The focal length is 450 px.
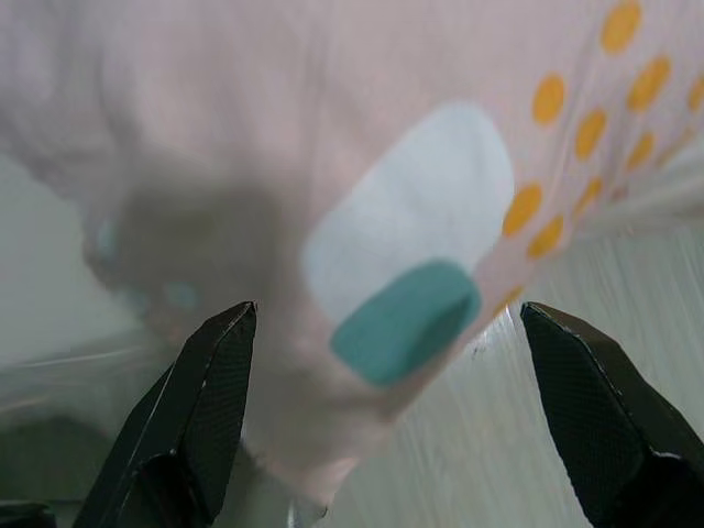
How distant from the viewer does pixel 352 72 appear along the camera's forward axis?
10.6 cm

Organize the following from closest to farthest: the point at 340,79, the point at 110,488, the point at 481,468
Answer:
1. the point at 110,488
2. the point at 340,79
3. the point at 481,468

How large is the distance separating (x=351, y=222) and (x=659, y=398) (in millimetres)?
78

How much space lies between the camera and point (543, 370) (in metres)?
0.099

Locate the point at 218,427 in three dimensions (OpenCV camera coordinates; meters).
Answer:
(-0.025, 0.031, 0.081)

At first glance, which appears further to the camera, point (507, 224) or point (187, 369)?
point (507, 224)

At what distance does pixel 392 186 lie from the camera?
120 mm

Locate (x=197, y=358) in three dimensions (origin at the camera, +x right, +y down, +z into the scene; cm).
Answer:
(-2.9, 1.9, 8.3)

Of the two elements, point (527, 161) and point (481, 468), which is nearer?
point (527, 161)

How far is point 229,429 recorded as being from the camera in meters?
0.087

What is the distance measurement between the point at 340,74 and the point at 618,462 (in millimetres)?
98

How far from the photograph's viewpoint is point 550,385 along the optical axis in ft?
0.313

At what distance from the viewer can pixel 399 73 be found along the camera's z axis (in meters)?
0.109

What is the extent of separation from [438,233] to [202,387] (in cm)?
7.7

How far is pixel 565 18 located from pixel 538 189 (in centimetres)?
4.8

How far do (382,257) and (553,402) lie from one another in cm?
5.6

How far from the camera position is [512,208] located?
0.133 meters

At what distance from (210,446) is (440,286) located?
0.257ft

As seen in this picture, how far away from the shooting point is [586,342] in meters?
0.087

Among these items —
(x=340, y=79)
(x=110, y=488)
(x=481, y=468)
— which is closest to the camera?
(x=110, y=488)

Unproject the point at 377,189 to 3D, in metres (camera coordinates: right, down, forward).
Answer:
(0.007, -0.019, 0.119)

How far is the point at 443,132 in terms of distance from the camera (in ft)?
0.388
